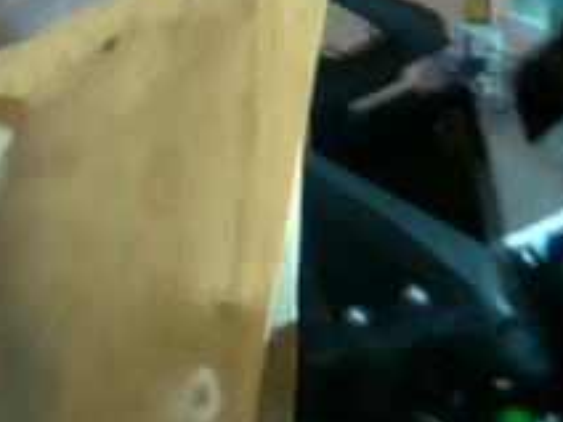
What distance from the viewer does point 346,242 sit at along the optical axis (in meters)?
0.25

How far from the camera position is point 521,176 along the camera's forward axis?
287 millimetres

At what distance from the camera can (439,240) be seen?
248 millimetres

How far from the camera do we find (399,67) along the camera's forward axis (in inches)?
13.02

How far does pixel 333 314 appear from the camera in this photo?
0.27m

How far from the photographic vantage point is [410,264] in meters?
0.25
